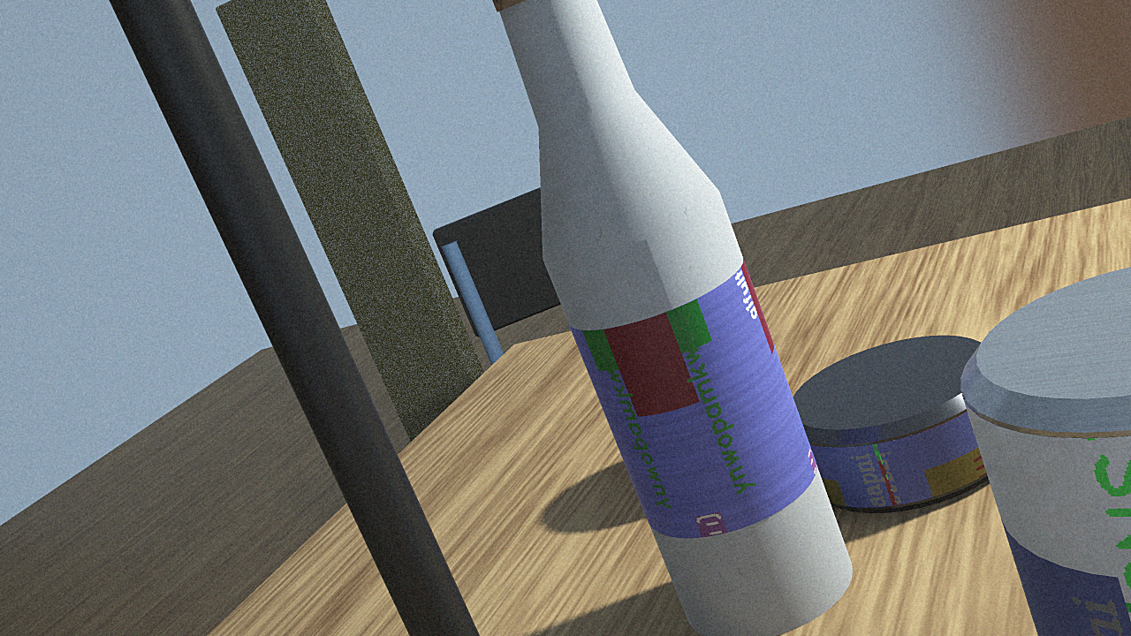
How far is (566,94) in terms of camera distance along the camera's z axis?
351 millimetres

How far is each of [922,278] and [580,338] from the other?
1.107 ft

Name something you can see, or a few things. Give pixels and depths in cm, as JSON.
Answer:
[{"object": "can", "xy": [893, 426], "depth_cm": 41.3}]

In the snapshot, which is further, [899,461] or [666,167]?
[899,461]

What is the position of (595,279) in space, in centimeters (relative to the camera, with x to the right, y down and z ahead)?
(0.9, -1.2, 35.4)

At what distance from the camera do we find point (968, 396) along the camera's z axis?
0.215 meters

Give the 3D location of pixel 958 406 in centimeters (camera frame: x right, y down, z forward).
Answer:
(13.7, 3.1, 41.1)

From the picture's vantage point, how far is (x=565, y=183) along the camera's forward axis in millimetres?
355

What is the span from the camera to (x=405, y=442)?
387.7 cm

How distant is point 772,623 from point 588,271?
13.0 centimetres

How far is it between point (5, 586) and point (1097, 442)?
4456mm

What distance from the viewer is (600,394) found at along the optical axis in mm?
380

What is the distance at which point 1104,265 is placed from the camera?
1.867 feet

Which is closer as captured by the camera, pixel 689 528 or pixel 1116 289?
pixel 1116 289

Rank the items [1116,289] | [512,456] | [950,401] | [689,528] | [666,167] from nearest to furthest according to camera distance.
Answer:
[1116,289] → [666,167] → [689,528] → [950,401] → [512,456]

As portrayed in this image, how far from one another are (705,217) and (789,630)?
0.450 ft

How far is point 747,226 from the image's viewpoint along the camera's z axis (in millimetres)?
4880

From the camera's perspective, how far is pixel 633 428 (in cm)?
37.2
